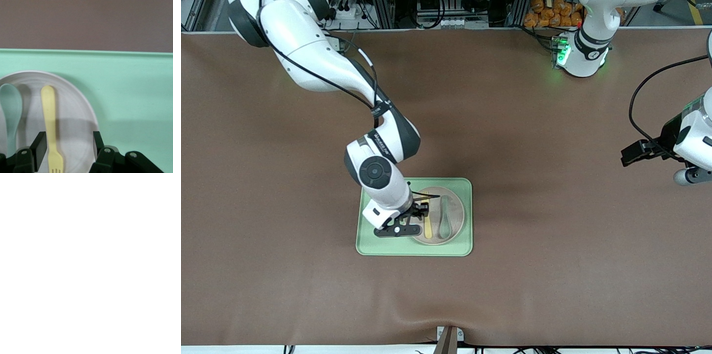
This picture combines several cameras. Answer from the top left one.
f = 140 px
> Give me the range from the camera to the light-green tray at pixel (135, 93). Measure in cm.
Roughly 22.0 centimeters.
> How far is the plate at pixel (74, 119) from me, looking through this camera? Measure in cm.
22.1 centimeters, roughly.
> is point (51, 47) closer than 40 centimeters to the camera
yep
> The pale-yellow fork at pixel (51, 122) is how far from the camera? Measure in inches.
I'd say 8.4 inches.
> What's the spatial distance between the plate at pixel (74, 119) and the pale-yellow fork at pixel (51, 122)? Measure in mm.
Estimated: 37 millimeters.
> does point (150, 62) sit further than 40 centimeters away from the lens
nope
